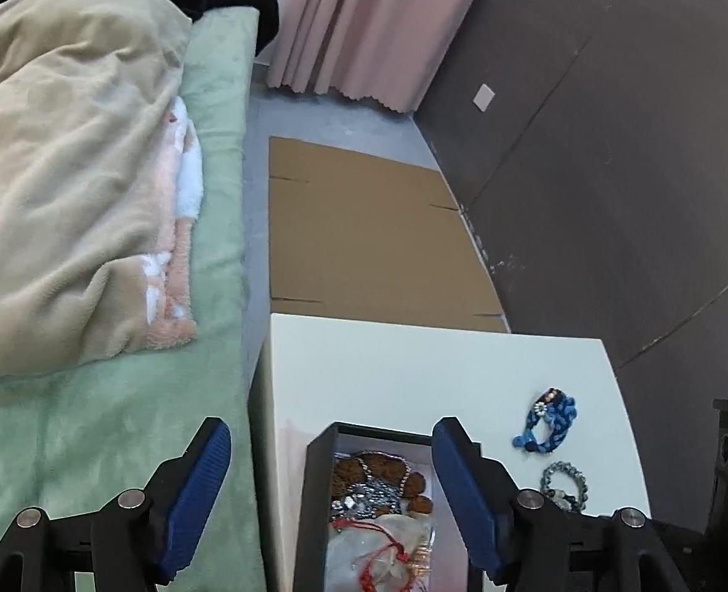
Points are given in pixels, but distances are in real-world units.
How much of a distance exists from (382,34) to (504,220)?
0.893 m

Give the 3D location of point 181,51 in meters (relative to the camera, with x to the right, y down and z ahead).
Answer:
(-0.262, -0.378, 0.437)

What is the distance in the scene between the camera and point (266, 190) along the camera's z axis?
3.433ft

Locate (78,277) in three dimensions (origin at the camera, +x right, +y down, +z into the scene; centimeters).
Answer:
(-18.7, -1.6, 19.9)

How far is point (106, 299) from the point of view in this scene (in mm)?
216

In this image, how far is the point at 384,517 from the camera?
20.5 centimetres

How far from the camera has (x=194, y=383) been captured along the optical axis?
24.3 centimetres

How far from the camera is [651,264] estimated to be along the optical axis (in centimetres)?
66.6

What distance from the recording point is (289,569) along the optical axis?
0.628ft

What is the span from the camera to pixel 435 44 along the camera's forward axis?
130.1 centimetres

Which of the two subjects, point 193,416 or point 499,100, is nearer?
point 193,416

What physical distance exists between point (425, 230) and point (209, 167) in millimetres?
896

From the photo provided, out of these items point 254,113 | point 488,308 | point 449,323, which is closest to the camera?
point 449,323

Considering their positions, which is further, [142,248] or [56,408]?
[142,248]

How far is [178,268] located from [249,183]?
836 millimetres

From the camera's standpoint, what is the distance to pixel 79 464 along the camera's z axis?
17.5 centimetres

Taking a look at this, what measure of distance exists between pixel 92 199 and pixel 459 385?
13.83 inches

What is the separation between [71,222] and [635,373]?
97.1cm

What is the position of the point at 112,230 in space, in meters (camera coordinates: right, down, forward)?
(-0.189, -0.054, 0.239)

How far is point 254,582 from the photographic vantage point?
0.592ft

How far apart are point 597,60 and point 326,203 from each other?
0.929m

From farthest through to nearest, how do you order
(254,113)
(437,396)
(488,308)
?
(254,113), (488,308), (437,396)

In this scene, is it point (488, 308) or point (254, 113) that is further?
point (254, 113)
